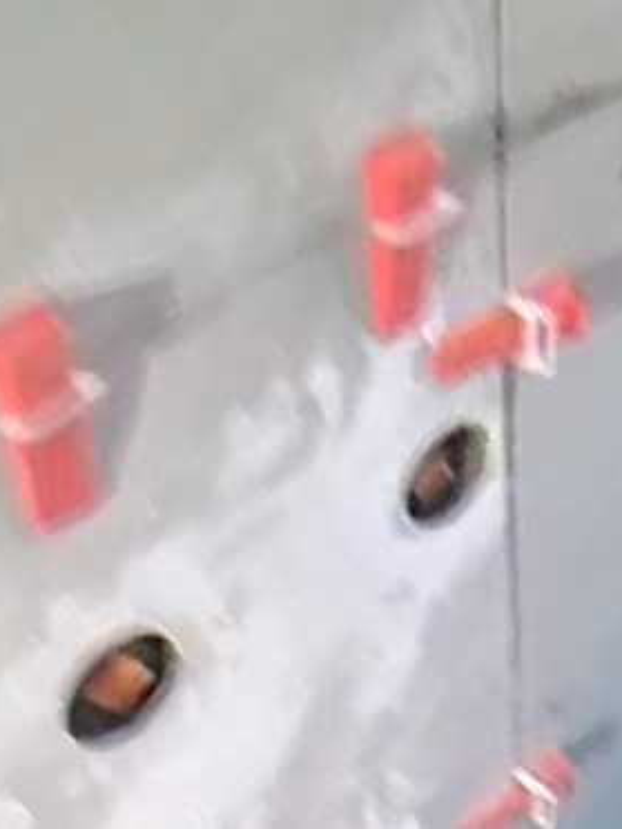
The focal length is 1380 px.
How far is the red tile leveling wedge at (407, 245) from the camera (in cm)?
44.8
